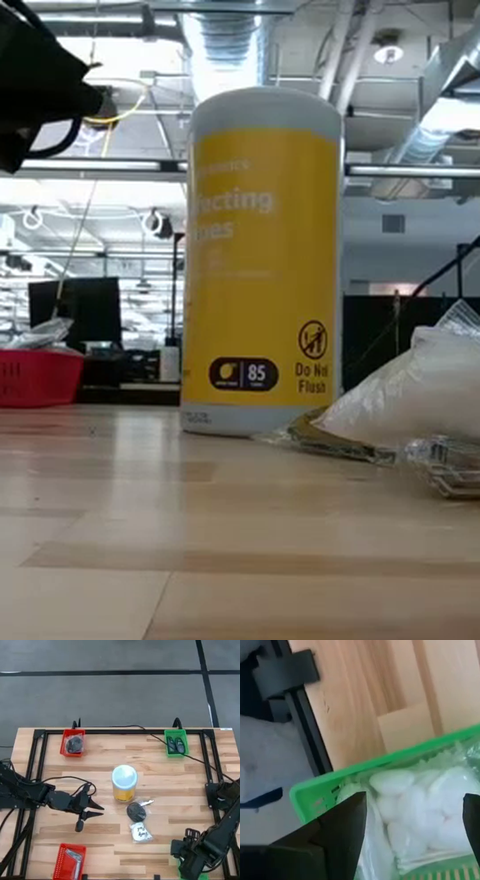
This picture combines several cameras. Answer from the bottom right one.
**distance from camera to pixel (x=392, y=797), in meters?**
0.15

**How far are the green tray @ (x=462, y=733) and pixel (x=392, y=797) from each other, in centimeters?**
6

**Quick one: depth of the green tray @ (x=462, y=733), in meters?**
0.12

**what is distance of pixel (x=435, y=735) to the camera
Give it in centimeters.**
18

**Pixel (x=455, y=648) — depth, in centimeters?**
16

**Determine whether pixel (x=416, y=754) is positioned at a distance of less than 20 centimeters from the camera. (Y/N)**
Y

